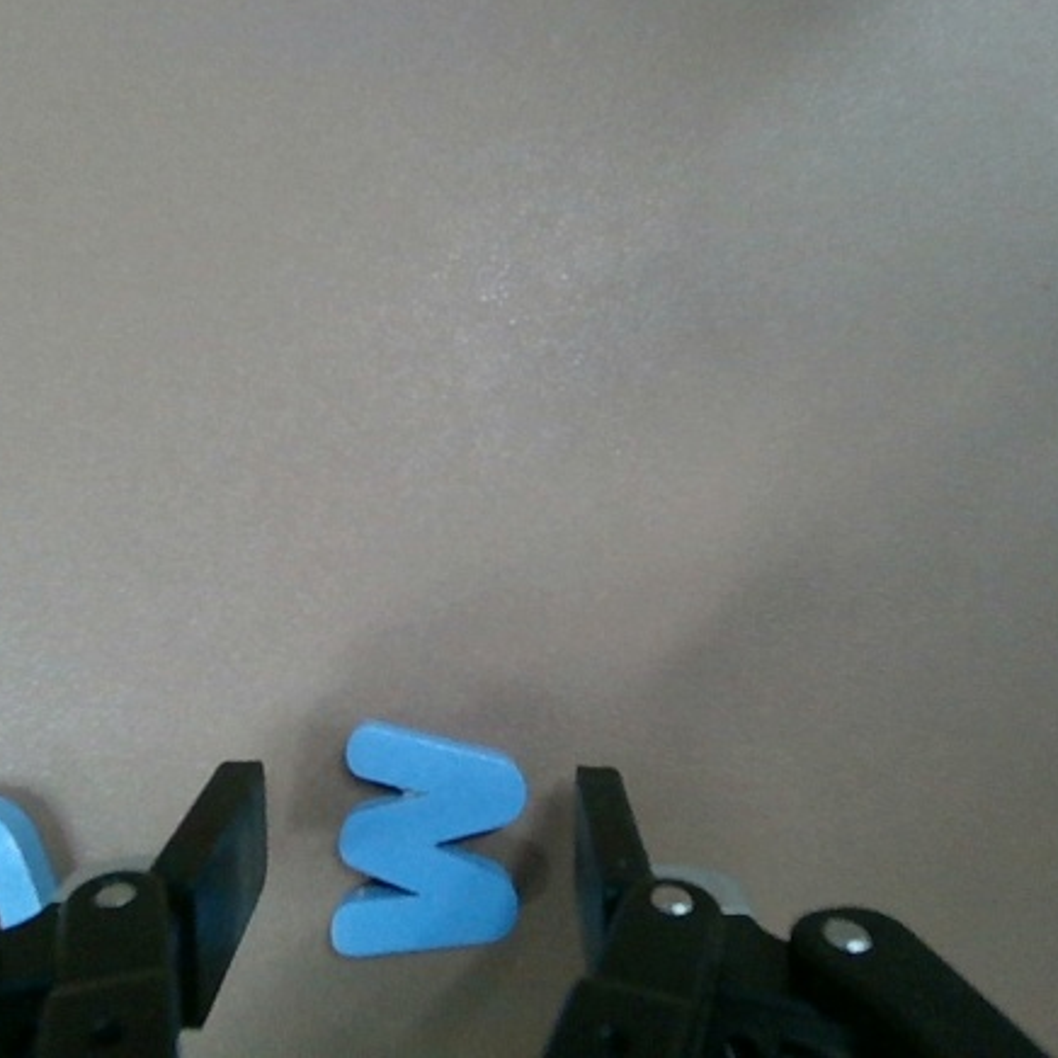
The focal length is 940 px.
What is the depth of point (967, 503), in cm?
17.2
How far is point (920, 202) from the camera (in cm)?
17.7
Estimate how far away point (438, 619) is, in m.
0.168
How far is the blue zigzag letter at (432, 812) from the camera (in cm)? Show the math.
Actual size ~ 3.6 cm
Edges: (421, 951), (439, 738)
Apparent size = sqrt((439 - 421)**2 + (951 - 738)**2) = 214 px
Distance from the camera = focal length * actual size / apparent size = 940 * 3.6 / 214 = 15.8 cm
